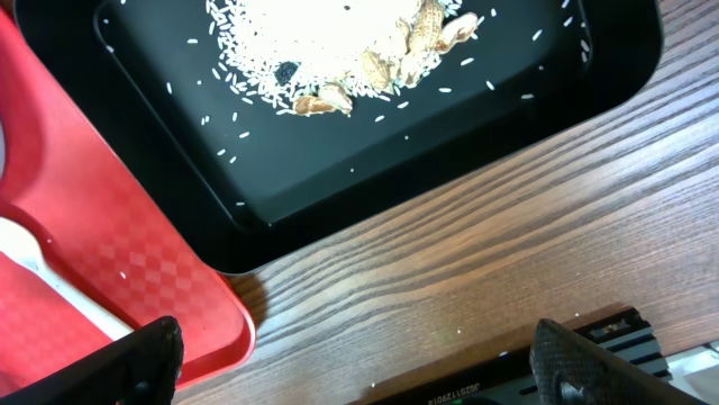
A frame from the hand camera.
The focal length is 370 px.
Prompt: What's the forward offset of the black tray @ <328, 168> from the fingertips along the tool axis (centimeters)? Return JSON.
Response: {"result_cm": 15.4}

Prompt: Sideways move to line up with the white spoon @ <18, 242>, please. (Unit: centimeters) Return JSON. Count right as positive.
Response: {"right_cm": -25.5}

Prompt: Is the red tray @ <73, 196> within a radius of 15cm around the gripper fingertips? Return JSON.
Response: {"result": false}

